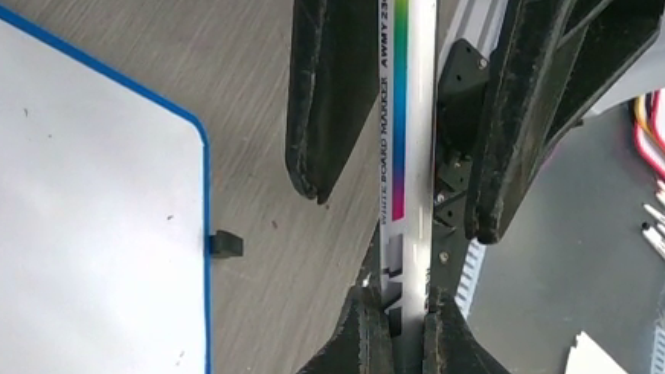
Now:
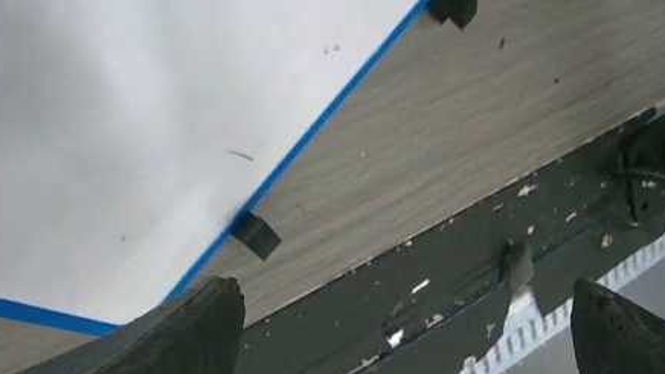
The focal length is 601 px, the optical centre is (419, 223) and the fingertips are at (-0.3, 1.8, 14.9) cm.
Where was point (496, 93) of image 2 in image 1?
[297, 254]
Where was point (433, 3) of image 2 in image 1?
[214, 255]
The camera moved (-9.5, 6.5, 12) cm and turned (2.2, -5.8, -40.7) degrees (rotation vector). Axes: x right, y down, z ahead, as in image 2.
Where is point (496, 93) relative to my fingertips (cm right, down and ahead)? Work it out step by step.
Same point in image 1: (297, 254)
Lens distortion: small
Corrected for the turn = (297, 254) rotated by (-2.2, 5.8, 40.7) degrees = (356, 209)
Parallax in x = 356 - 496 = -140 px
Pixels from centre = 356 - 419 = -63 px
Depth = (focal length · move right - pixels from centre · move ahead) / parallax = (601 · (-9.5) - (-63) · 12) / (-140) = (-5709.5 - (-756)) / (-140) = -4953.5 / (-140) = 35.4 cm
Right of the camera = (x - centre x) · depth / focal length = (496 - 419) · 35.4 / 601 = 4.5 cm
Down from the camera = (y - centre y) · depth / focal length = (93 - 223) · 35.4 / 601 = -7.7 cm
From the fingertips = (right, down, depth) - fingertips = (4.5, -7.7, 35.4) - (-0.3, 1.8, 14.9) = (4.8, -9.5, 20.5) cm
Would closing now pinch that exact spot? no
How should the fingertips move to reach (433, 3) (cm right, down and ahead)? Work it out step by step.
Same point in image 1: (214, 255)
Lens distortion: small
Corrected for the turn = (214, 255) rotated by (-2.2, 5.8, 40.7) degrees = (295, 158)
Parallax in y = 158 - 3 = 155 px
Pixels from centre = 158 - 223 = -65 px
Depth = (focal length · move down - pixels from centre · move ahead) / parallax = (601 · 6.5 - (-65) · 12) / 155 = (3906.5 - (-780)) / 155 = 4686.5 / 155 = 30.2 cm
Right of the camera = (x - centre x) · depth / focal length = (433 - 419) · 30.2 / 601 = 0.7 cm
Down from the camera = (y - centre y) · depth / focal length = (3 - 223) · 30.2 / 601 = -11.1 cm
From the fingertips = (right, down, depth) - fingertips = (0.7, -11.1, 30.2) - (-0.3, 1.8, 14.9) = (1.0, -12.9, 15.3) cm
Would closing now pinch that exact spot? no
